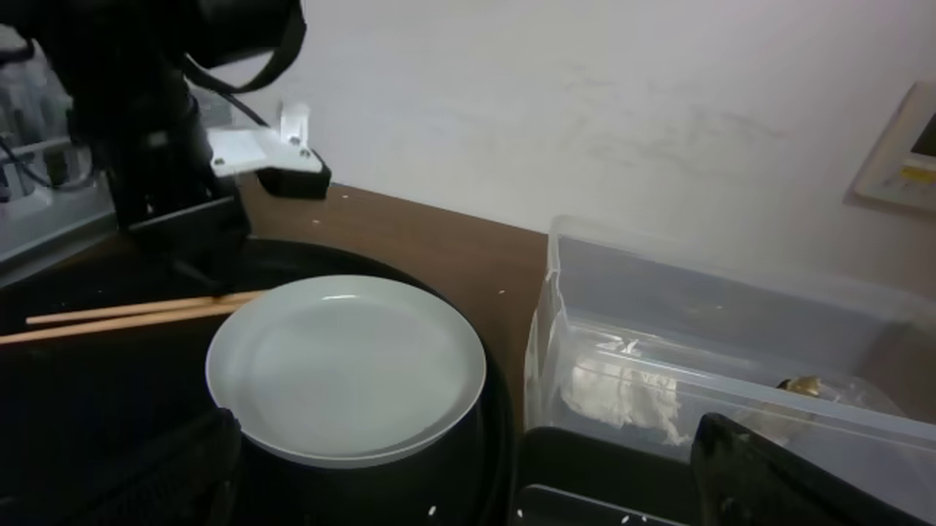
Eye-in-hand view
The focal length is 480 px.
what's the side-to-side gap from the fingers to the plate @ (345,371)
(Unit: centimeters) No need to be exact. left: 9 cm
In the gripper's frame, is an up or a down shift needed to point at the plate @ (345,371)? down
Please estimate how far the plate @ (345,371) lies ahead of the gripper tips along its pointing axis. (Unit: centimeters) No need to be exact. 20 cm
